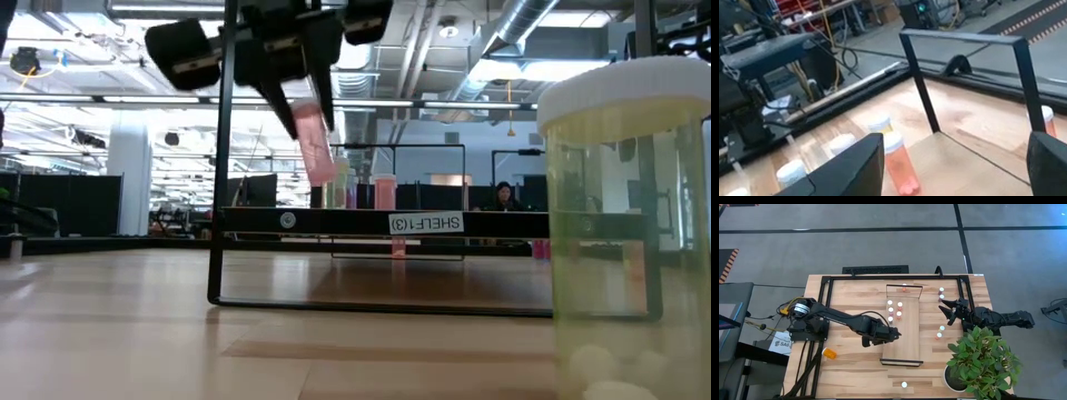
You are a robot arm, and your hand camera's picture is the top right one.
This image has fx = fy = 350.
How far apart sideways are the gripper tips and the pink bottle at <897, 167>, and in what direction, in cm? My estimate is 3.7cm to the left.
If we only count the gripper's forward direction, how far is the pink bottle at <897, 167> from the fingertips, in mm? Close to 204mm.
